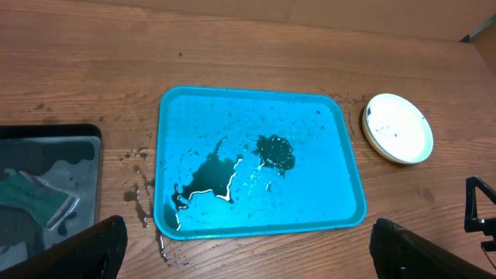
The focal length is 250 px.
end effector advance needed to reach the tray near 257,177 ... 343 mm
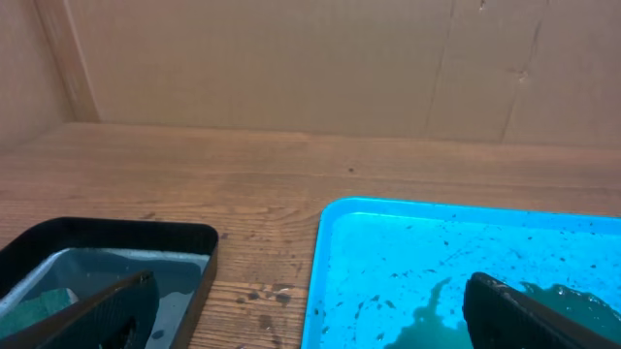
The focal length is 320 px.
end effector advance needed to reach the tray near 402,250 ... 196 mm
